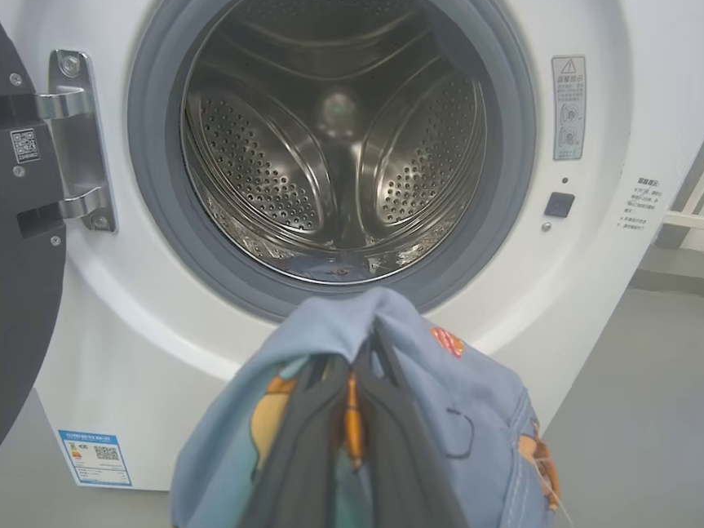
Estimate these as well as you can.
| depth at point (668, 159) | 31.1cm |
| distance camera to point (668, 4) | 25.4cm |
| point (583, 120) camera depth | 31.1cm |
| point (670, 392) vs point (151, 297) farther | point (670, 392) |
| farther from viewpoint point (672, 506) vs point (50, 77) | point (672, 506) |
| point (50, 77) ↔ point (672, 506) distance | 92.7cm |
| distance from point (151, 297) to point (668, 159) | 47.0cm |
